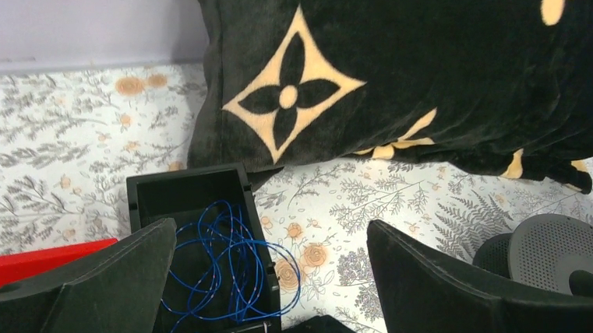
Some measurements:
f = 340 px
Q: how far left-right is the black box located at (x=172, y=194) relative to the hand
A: Around 4.4in left.
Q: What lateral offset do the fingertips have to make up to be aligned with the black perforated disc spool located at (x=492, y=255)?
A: For the black perforated disc spool located at (x=492, y=255): 10.9in right.
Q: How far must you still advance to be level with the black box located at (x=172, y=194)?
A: The black box located at (x=172, y=194) is 5.6in ahead.
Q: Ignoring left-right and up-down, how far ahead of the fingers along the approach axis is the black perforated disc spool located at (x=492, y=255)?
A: About 4.7in, forward only.
